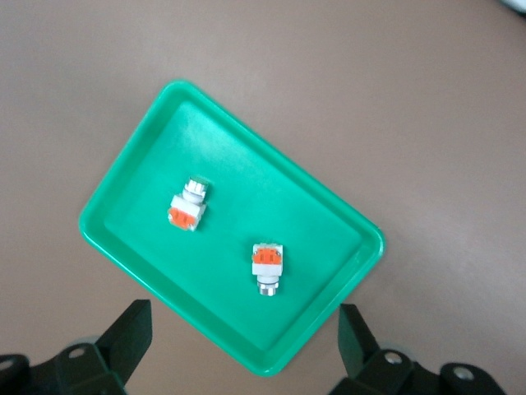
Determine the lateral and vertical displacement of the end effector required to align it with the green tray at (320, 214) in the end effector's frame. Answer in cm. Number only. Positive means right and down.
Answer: [8.1, -2.4]
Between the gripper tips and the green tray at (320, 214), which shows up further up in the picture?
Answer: the green tray at (320, 214)
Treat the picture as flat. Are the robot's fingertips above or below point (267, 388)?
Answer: above
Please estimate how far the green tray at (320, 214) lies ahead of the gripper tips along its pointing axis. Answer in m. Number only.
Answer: 0.248
